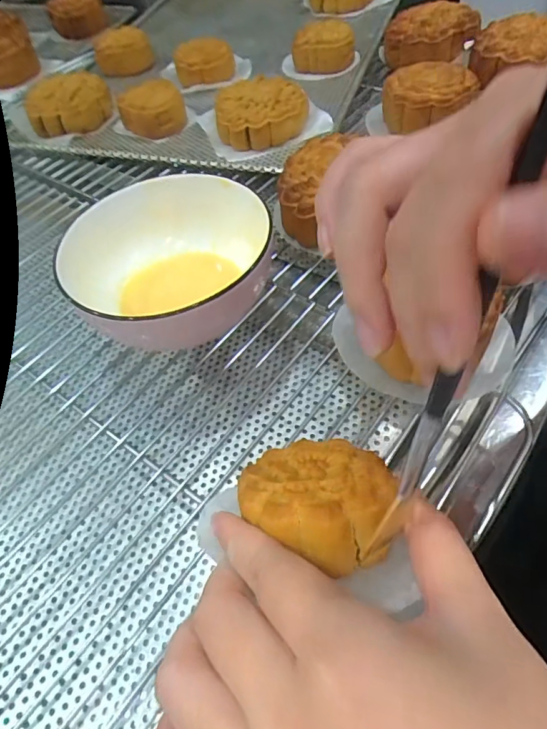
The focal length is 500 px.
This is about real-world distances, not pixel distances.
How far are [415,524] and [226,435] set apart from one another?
0.14 metres

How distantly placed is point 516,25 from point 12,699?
57.2 centimetres

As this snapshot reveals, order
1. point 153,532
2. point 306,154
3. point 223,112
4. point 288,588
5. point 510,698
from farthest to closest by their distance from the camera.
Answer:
1. point 223,112
2. point 306,154
3. point 153,532
4. point 288,588
5. point 510,698

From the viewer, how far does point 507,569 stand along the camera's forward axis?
311 millimetres

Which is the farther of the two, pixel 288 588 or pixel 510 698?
pixel 288 588

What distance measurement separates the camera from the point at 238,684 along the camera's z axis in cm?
13.4

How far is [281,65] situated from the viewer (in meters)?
0.54

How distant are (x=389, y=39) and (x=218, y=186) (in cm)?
31.0

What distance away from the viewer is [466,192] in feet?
0.34

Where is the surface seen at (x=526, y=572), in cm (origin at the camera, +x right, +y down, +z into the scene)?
(15.6, 12.9, 30.7)

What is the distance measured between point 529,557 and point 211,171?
14.45 inches

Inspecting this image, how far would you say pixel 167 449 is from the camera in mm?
286

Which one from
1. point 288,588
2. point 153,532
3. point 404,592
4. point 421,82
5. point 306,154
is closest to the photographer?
point 288,588

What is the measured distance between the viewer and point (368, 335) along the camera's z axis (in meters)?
0.15

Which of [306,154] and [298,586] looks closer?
[298,586]

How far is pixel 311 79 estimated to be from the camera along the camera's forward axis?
0.49m

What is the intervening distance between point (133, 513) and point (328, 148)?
0.862ft

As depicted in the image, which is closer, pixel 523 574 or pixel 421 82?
pixel 523 574

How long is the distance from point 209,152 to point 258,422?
0.26 m

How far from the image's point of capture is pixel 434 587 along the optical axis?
0.16 metres

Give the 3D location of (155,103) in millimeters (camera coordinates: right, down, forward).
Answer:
(-102, -226, 432)

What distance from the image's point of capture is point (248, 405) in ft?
0.97

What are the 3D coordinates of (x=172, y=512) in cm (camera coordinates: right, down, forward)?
(-5.3, 7.8, 26.1)
